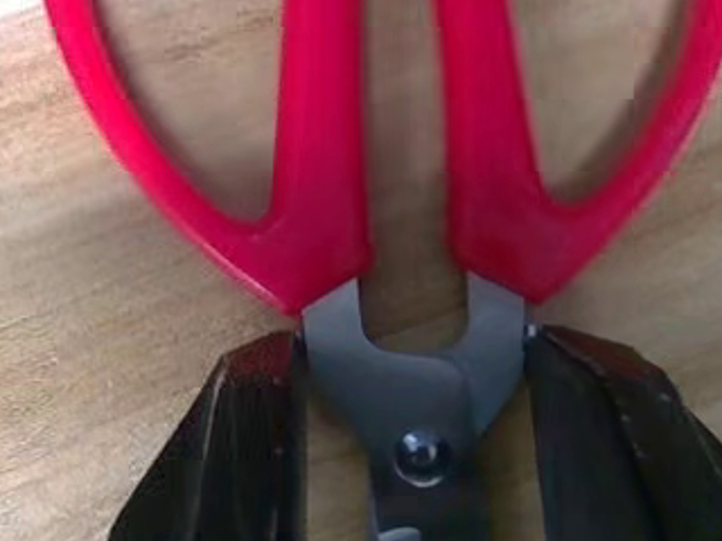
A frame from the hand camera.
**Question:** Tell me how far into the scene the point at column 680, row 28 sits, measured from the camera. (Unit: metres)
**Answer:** 0.115 metres

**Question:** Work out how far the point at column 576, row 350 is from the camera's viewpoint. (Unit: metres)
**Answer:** 0.098 metres

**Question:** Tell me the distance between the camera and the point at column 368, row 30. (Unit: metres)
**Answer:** 0.112 metres

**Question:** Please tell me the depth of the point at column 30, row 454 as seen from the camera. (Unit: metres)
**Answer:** 0.107 metres

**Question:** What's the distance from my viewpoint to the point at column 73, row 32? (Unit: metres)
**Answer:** 0.109 metres

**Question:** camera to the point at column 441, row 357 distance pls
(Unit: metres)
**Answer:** 0.107 metres

